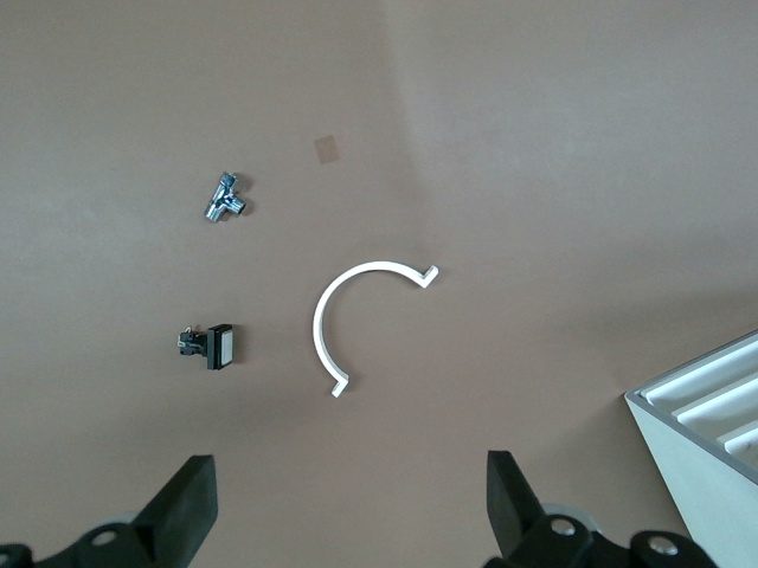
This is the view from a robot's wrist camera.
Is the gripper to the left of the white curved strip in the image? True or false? True
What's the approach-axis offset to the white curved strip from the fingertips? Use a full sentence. Ignoring sideways offset, the white curved strip is ahead of the fingertips along the approach axis by 39.3 centimeters.
